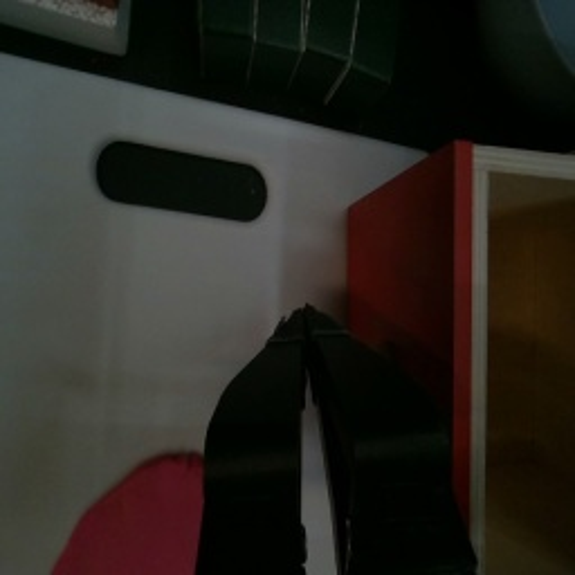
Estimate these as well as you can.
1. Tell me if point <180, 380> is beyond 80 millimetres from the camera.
Yes.
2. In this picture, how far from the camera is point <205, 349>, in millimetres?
182 millimetres.
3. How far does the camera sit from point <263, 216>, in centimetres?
18.7 centimetres.
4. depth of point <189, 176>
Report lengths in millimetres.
180 millimetres.
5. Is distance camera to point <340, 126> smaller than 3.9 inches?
No.
